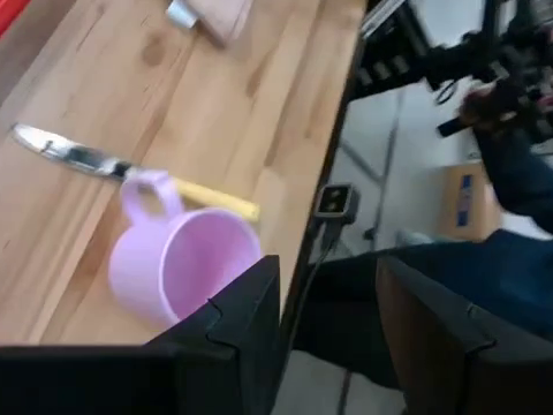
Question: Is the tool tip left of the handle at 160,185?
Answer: No.

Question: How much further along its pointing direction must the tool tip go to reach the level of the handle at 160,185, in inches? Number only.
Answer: 5.5

